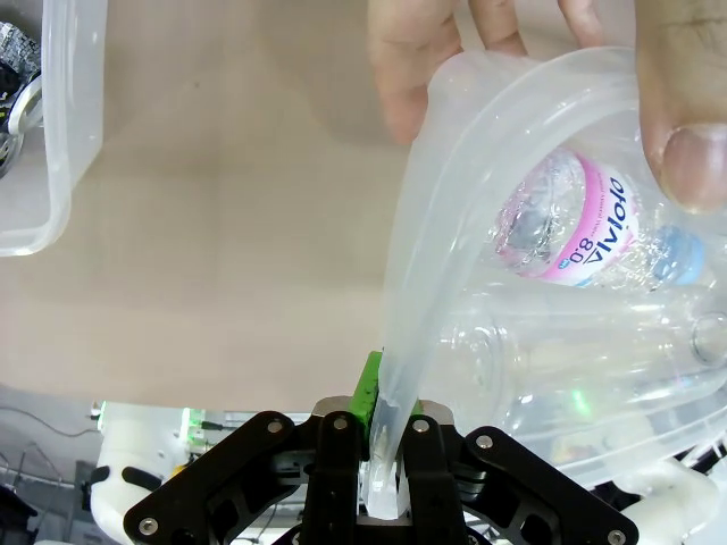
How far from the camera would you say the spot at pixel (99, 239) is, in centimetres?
28.3 centimetres
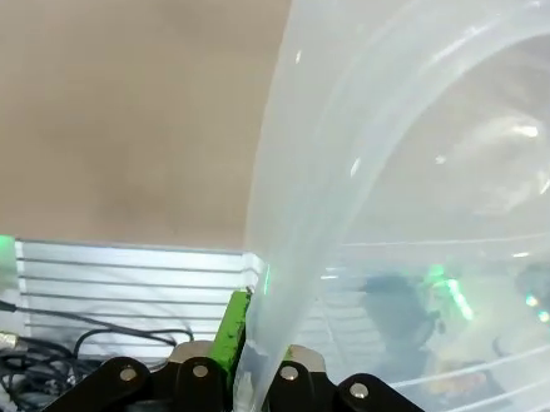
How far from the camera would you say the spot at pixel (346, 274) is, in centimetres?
25.3 centimetres
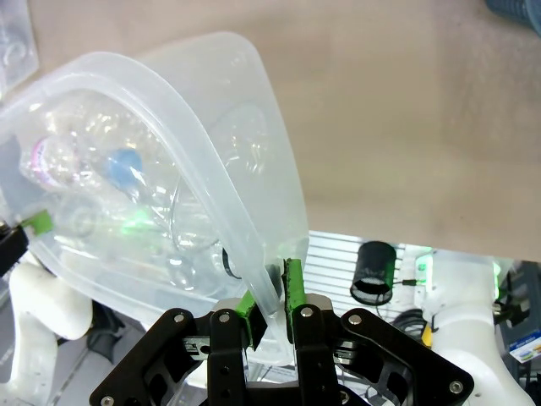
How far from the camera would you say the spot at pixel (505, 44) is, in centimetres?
19.2 centimetres
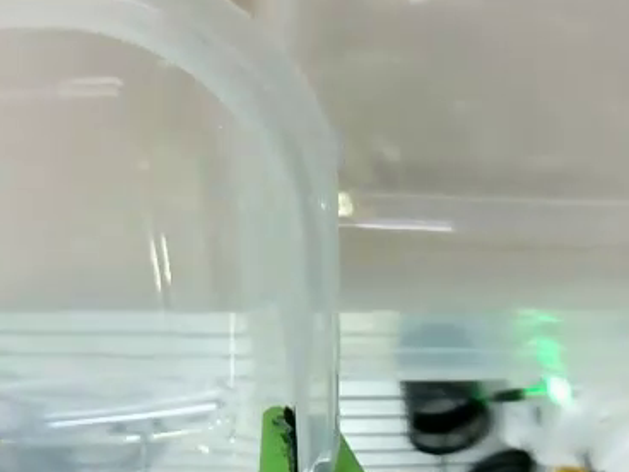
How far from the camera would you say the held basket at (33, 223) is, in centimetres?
32.6 centimetres
